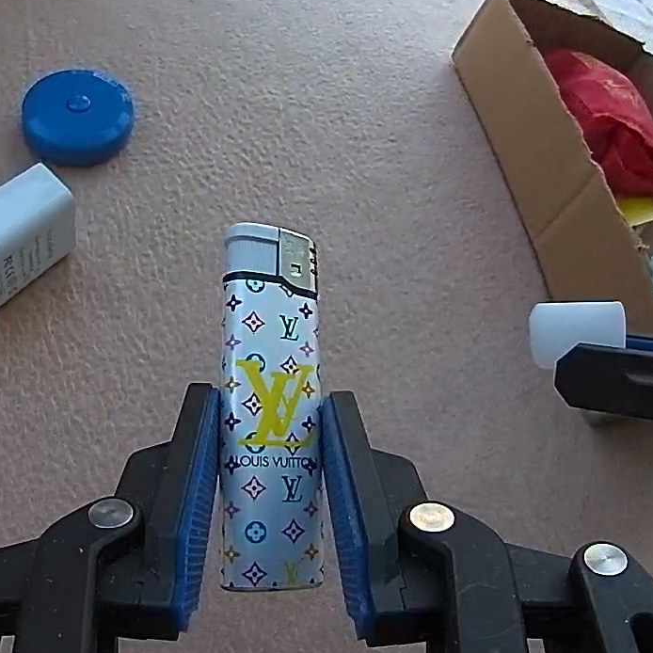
**Question:** Which way should the blue round lid @ x=76, y=112 be pushed to move it toward the nearest side edge of the photo, left or right?
**Answer:** left

**Question:** Reading the photo right to left like a line of Arabic text, do you come to the white charger @ x=13, y=231 after or before the photo's centre?
**Answer:** after

**Question:** Is it true that the part of the cardboard box @ x=588, y=252 is anywhere but the right half of the image?
**Answer:** no

